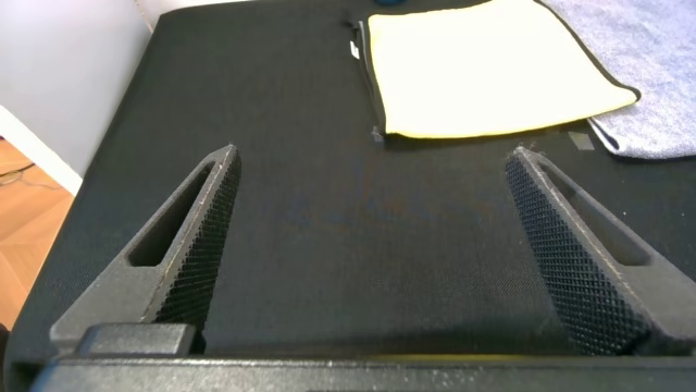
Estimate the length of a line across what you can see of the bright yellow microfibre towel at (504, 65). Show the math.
Actual size ≈ 28.3 cm
Opposite edges: (376, 82), (586, 55)
Apparent size = √((586 − 376)² + (82 − 55)²) = 212 px
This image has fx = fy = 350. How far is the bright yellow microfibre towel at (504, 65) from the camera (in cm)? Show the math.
Depth = focal length × actual size / apparent size = 350 × 28.3 / 212 = 46.7 cm
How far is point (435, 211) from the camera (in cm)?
36.3
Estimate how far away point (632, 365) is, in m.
0.051
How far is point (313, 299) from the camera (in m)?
0.314
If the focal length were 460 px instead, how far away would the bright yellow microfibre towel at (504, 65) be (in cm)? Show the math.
Depth = focal length × actual size / apparent size = 460 × 28.3 / 212 = 61.4 cm
